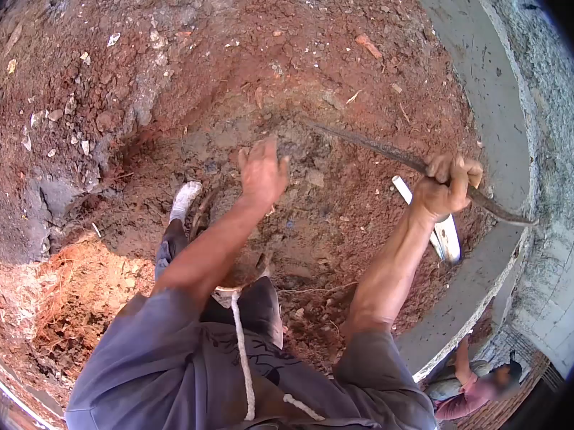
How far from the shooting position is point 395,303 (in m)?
0.296

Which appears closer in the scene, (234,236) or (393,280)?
(393,280)

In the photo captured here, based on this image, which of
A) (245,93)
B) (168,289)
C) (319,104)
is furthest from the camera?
(319,104)

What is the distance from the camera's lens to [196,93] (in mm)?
429

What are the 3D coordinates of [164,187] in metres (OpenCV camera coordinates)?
(-0.532, -0.121, 0.853)

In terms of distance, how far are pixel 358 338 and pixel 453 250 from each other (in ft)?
2.435

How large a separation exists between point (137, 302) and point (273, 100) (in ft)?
2.322

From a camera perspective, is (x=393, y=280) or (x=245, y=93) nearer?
(x=393, y=280)

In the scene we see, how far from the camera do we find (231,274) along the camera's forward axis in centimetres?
102.9

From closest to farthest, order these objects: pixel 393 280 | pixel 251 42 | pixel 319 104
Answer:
pixel 393 280 < pixel 251 42 < pixel 319 104

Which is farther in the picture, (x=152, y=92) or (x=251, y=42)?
(x=251, y=42)

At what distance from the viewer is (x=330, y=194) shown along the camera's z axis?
33.91 inches

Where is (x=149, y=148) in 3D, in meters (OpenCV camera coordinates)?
(-0.415, -0.204, 0.560)

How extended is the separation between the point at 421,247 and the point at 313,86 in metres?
0.612

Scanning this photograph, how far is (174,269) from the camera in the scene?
27.3cm

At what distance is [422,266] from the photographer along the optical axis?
0.692 metres

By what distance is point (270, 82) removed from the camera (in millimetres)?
625

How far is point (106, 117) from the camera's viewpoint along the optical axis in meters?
0.263

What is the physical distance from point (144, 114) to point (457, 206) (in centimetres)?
53.3

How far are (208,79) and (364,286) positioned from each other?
54.6 cm

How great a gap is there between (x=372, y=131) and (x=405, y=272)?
58.5cm

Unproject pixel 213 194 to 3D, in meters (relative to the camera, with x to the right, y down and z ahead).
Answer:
(-0.319, -0.089, 0.922)

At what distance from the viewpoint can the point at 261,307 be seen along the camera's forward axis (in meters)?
0.676
